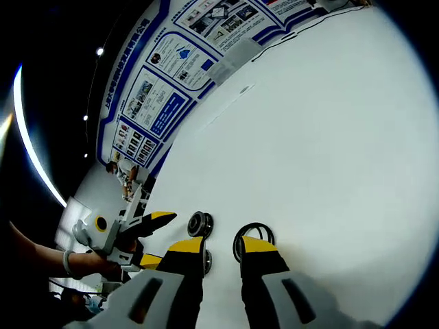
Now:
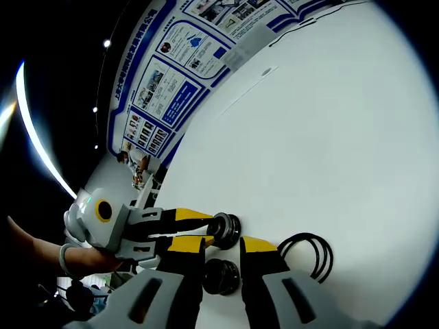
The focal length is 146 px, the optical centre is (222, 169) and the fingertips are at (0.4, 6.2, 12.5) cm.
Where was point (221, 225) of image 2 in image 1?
[197, 221]
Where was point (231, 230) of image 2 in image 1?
[204, 224]
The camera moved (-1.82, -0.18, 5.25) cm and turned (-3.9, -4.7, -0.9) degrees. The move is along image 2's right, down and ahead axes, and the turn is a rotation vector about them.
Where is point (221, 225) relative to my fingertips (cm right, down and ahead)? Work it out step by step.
In image 1: (197, 221)
Lens distortion: small
Without the rotation = (197, 221) rotated by (3.9, 4.7, 0.9) degrees = (209, 209)
Parallax in y = 209 − 225 = -16 px
Pixels from centre = 209 − 169 = 40 px
Depth = (focal length × move down − pixels from centre × move ahead) / parallax = (146 × (-0.18) − 40 × 5.25) / (-16) = (-26.28 − 210) / (-16) = -236.28 / (-16) = 14.8 cm
Right of the camera ≈ -0.1 cm
Down from the camera ≈ 6.1 cm
Offset = (right, down, depth) − fingertips = (-0.1, 6.1, 14.8) − (0.4, 6.2, 12.5) = (-0.5, -0.1, 2.3) cm
Between the fingers? no
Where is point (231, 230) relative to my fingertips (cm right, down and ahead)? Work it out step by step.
In image 1: (204, 224)
Lens distortion: small
Without the rotation = (204, 224) rotated by (3.9, 4.7, 0.9) degrees = (216, 212)
Parallax in y = 212 − 230 = -18 px
Pixels from centre = 212 − 169 = 43 px
Depth = (focal length × move down − pixels from centre × move ahead) / parallax = (146 × (-0.18) − 43 × 5.25) / (-18) = (-26.28 − 225.75) / (-18) = -252.03 / (-18) = 14.0 cm
Right of the camera ≈ 0.9 cm
Down from the camera ≈ 6.3 cm
Offset = (right, down, depth) − fingertips = (0.9, 6.3, 14.0) − (0.4, 6.2, 12.5) = (0.5, 0.1, 1.5) cm
Between the fingers? maybe
